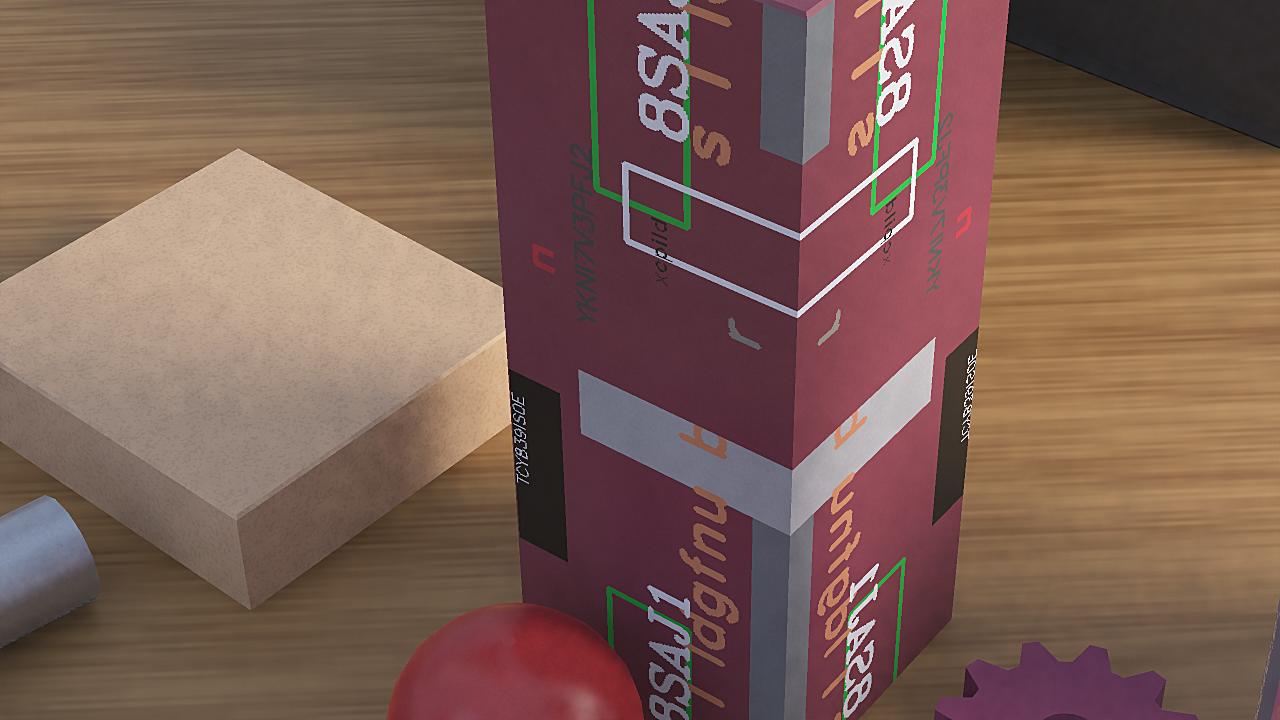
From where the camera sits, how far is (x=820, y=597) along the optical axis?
479mm

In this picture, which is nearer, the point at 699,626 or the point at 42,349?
the point at 699,626

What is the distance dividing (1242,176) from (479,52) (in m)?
0.24

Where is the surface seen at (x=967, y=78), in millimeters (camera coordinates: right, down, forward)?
(61, -53, 443)

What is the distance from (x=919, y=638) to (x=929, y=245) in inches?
4.51

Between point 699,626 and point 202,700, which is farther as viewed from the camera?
point 202,700

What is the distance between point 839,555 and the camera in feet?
1.57

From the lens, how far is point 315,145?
707 mm

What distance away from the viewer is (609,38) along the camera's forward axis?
1.365 ft

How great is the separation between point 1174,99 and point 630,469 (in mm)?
304

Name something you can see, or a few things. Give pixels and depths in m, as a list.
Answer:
- box (249,371): 0.575 m

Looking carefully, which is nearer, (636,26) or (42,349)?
(636,26)

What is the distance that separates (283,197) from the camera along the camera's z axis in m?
0.63

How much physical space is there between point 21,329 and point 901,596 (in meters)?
0.23

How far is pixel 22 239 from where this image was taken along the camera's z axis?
67.2cm

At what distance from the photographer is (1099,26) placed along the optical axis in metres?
0.71

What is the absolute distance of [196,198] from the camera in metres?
0.63

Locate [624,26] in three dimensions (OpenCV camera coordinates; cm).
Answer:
(-0.3, -5.8, 41.2)
